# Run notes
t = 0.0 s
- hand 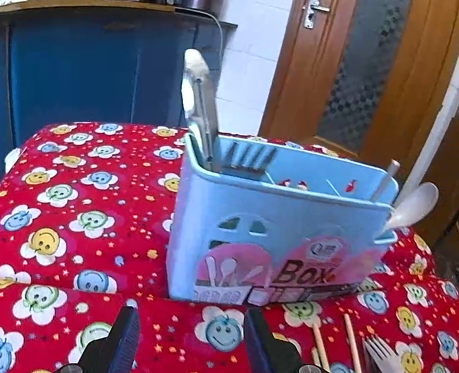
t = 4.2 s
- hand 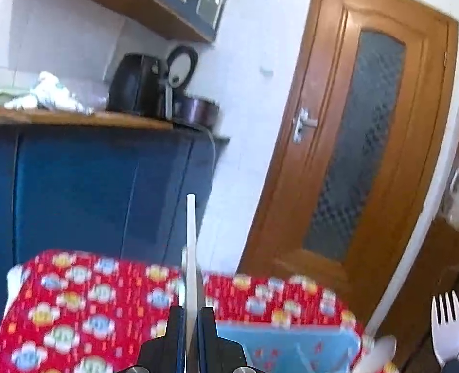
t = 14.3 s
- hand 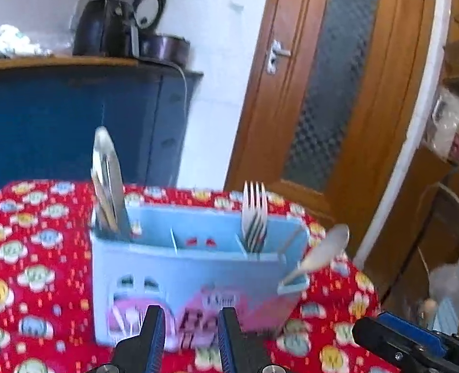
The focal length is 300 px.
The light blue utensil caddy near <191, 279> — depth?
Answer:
approx. 20.5cm
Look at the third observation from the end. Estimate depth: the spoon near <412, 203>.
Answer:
approx. 24.3cm
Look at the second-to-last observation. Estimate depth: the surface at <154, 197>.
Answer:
approx. 115.1cm
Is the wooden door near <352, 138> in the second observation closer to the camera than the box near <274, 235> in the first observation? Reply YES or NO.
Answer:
NO
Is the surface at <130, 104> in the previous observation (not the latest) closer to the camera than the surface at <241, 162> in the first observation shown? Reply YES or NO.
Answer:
NO
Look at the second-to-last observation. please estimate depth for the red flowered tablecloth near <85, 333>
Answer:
approx. 29.1cm
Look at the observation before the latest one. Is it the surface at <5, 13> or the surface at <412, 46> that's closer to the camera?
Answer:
the surface at <5, 13>
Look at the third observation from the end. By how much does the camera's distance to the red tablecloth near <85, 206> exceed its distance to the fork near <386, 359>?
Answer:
approx. 8.5cm
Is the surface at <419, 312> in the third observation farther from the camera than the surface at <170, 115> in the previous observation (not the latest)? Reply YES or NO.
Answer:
NO
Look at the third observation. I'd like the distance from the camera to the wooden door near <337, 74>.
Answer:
approx. 138.9cm
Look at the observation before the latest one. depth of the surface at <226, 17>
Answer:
approx. 159.0cm
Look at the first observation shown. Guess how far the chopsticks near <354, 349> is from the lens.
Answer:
approx. 19.4cm
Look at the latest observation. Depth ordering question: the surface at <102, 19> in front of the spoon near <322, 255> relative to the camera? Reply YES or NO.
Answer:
NO
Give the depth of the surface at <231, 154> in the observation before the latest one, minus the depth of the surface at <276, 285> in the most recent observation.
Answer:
144.6cm
